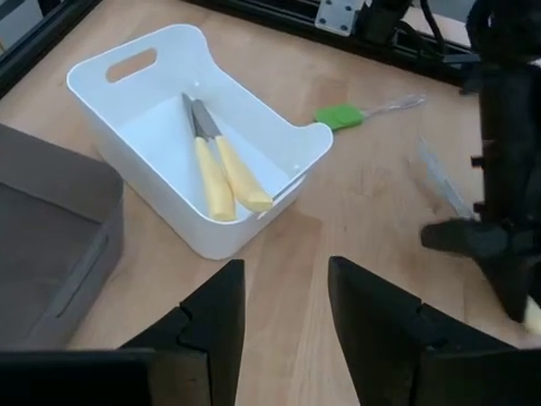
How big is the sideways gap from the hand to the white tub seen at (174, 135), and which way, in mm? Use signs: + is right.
-88
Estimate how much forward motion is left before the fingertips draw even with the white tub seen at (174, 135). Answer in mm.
276
